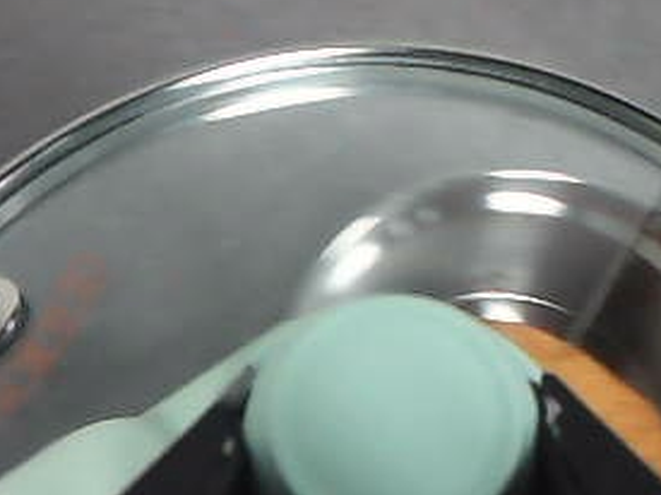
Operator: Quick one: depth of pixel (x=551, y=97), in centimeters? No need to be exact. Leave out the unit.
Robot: 18
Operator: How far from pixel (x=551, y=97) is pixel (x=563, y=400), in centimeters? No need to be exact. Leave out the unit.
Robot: 8
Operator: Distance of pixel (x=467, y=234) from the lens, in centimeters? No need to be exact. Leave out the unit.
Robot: 18
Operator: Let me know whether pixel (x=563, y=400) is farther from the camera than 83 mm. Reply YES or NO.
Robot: YES
